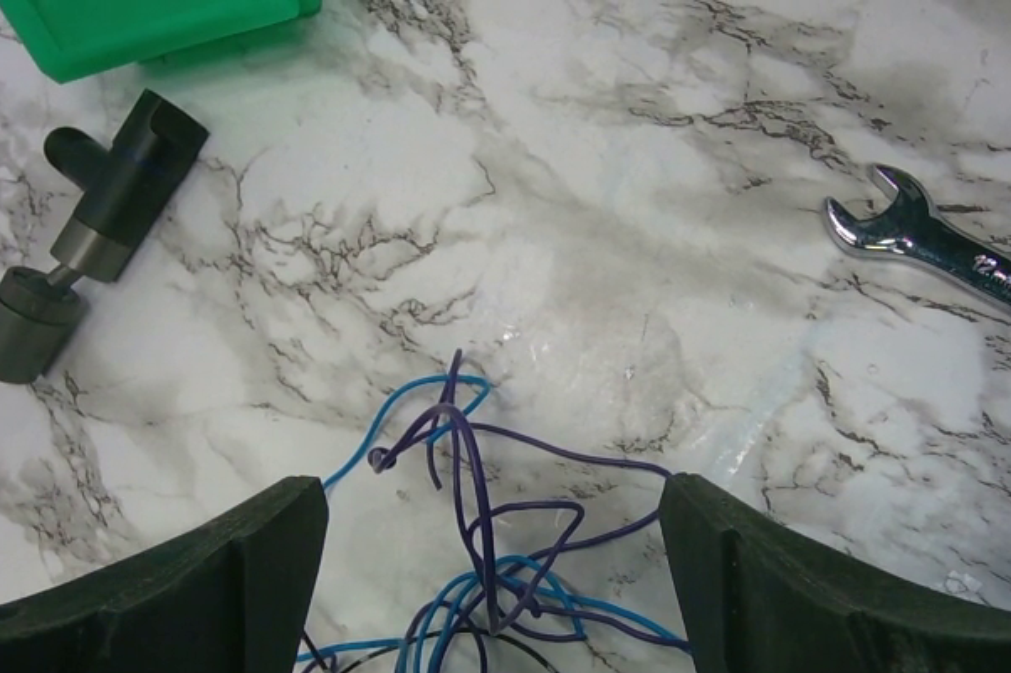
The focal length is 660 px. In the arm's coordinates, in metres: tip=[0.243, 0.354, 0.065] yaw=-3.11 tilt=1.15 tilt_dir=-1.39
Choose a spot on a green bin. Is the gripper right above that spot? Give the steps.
Green bin: at (74, 37)
Going straight down, the gripper lands at: (551, 512)
Offset right in the picture: about -0.177 m
Offset up in the picture: about 0.190 m
Picture right, in the arm's axes = (cos(yaw), sin(yaw)) = (cos(-3.11), sin(-3.11)) = (-1.000, -0.032)
Picture up, in the arm's axes = (-sin(yaw), cos(yaw)) = (0.032, -1.000)
Move = offset right * picture right + offset up * picture up = -0.177 * (-1.000, -0.032) + 0.190 * (0.032, -1.000) = (0.183, -0.184) m
Goal = tip + move = (0.243, 0.354) + (0.183, -0.184) = (0.426, 0.170) m
Distance to move = sqrt(0.183^2 + (-0.184)^2) = 0.260 m
Lined up (within 0.02 m)? 0.260 >= 0.02, so no
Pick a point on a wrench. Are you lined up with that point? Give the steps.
Wrench: at (911, 230)
Going straight down, the gripper lands at: (551, 512)
Offset right in the picture: about 0.103 m
Offset up in the picture: about 0.068 m
Picture right, in the arm's axes = (cos(yaw), sin(yaw)) = (cos(-3.11), sin(-3.11)) = (-1.000, -0.032)
Picture up, in the arm's axes = (-sin(yaw), cos(yaw)) = (0.032, -1.000)
Move = offset right * picture right + offset up * picture up = 0.103 * (-1.000, -0.032) + 0.068 * (0.032, -1.000) = (-0.101, -0.071) m
Goal = tip + move = (0.243, 0.354) + (-0.101, -0.071) = (0.142, 0.283) m
Distance to move = sqrt((-0.101)^2 + (-0.071)^2) = 0.123 m
Lined up (within 0.02 m)? 0.123 >= 0.02, so no
